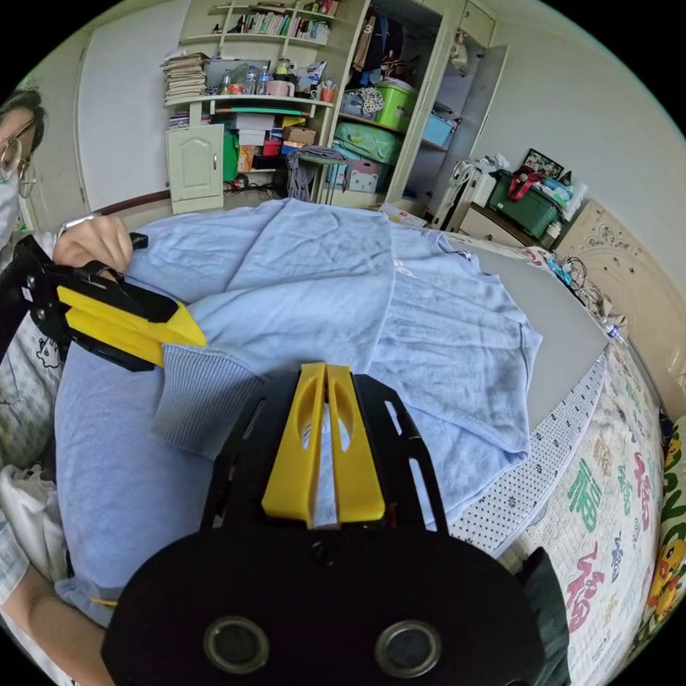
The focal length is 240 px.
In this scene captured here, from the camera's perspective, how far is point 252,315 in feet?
0.704

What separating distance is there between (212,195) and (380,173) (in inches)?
70.86

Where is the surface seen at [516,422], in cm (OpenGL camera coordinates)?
(20.6, -8.6, -22.7)

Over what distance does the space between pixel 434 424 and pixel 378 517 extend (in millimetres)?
185

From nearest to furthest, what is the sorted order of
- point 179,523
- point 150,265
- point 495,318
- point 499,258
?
1. point 179,523
2. point 150,265
3. point 495,318
4. point 499,258

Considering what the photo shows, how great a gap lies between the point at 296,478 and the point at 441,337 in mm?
289

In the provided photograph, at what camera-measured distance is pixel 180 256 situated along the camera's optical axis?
28.6 cm

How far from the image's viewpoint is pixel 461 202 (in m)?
1.843

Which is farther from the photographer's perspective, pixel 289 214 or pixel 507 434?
pixel 289 214

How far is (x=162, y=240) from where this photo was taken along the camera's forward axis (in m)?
0.302

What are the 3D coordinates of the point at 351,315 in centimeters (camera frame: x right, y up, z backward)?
(1.0, 3.1, -27.2)

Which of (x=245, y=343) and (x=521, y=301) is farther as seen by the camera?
(x=521, y=301)

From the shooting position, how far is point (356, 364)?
226 millimetres

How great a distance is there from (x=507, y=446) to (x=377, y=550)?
239 millimetres

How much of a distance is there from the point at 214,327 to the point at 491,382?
323mm

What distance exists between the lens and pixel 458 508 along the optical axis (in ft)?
0.531

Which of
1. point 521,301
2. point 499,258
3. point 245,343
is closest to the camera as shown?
point 245,343

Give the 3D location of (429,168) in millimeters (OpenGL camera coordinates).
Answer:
(1113, 2251, -2524)

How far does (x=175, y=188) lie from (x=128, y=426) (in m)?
2.385

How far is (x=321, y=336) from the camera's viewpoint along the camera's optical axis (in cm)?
23.5

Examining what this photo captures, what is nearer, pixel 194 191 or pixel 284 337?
pixel 284 337

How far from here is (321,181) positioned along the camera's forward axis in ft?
6.646

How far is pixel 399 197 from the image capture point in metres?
2.556
